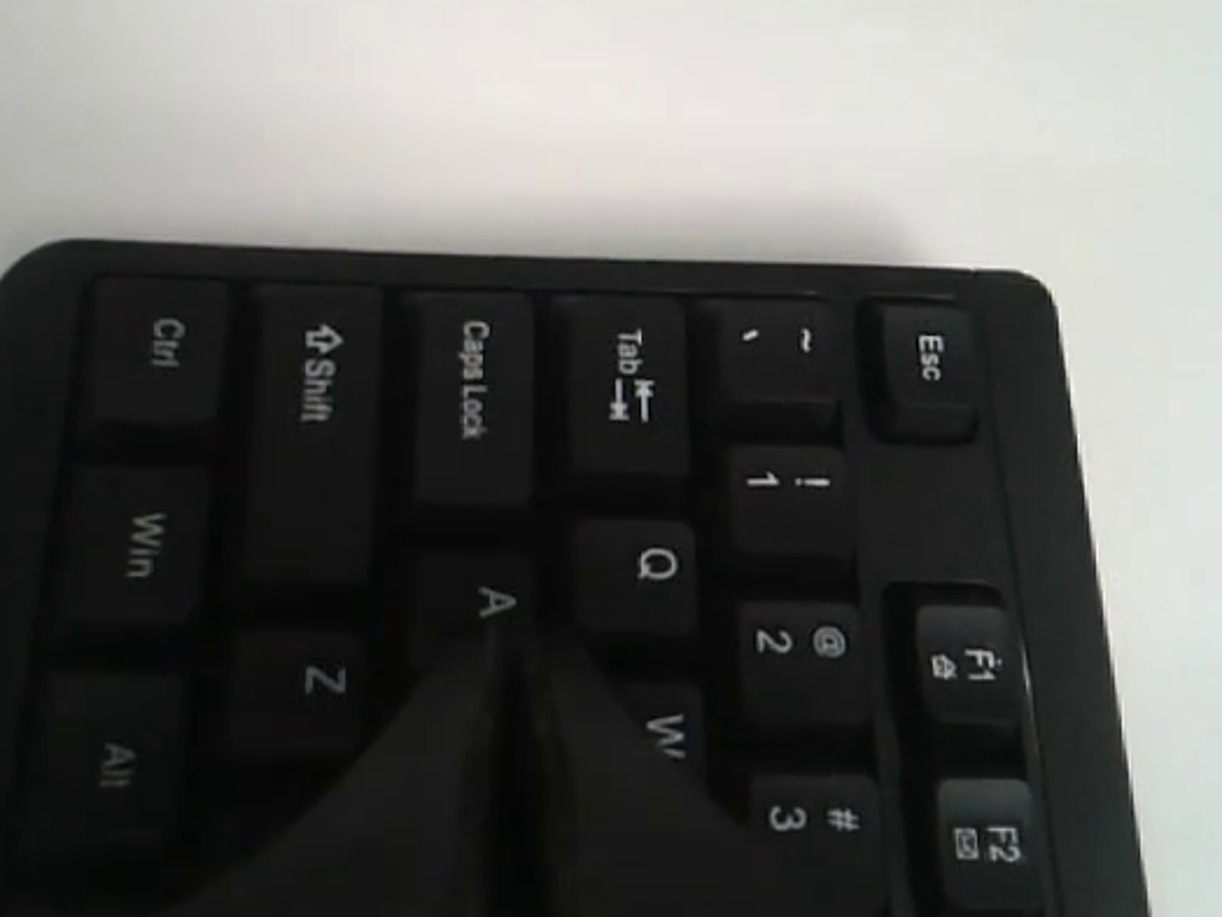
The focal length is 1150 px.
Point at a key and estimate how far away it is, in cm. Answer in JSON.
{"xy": [313, 439], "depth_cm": 13.5}
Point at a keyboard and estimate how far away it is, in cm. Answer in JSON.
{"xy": [241, 474], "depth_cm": 13.5}
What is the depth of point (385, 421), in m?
0.137
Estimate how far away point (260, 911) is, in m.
0.064
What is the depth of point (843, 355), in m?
0.145
